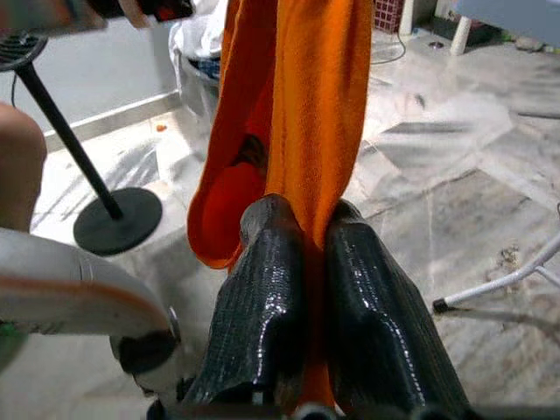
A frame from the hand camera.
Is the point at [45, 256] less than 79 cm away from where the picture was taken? Yes.
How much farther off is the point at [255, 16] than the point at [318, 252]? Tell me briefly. I'd say 5.8 cm.
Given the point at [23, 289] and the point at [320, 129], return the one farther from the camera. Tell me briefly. the point at [23, 289]
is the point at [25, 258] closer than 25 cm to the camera No.
